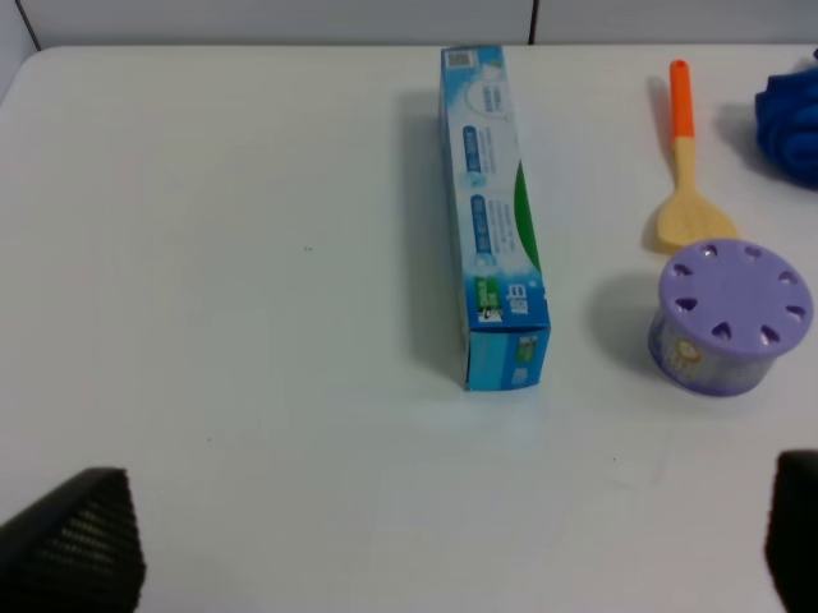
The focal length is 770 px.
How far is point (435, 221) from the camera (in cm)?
51.2
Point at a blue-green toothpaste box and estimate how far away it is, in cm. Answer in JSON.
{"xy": [492, 219], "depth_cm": 44.0}
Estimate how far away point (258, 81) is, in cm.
59.9
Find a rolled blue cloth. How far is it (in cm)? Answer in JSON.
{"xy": [790, 123], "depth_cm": 51.4}
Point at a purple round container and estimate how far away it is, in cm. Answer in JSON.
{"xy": [729, 317], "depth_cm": 40.3}
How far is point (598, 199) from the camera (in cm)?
52.5
